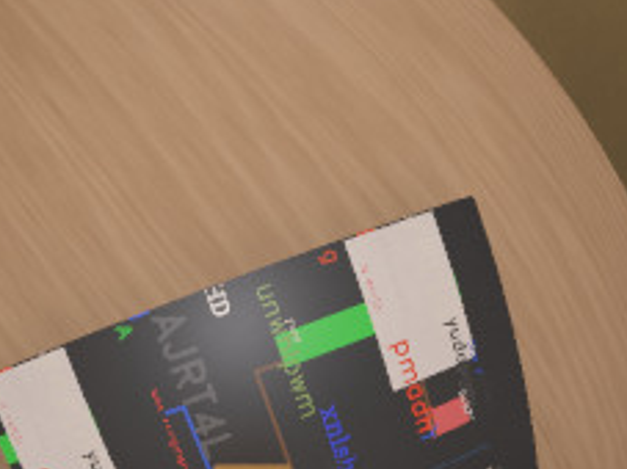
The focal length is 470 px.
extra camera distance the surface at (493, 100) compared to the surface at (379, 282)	4.1 centimetres
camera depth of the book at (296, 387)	16.2 centimetres
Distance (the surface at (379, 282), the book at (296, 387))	4.9 centimetres
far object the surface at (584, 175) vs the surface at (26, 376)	the surface at (584, 175)
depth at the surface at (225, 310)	16.0 centimetres
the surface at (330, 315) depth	16.7 centimetres
